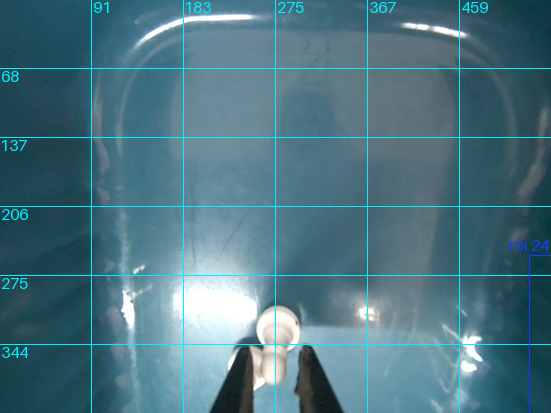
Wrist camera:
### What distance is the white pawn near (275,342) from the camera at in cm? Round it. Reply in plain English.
10 cm or so.

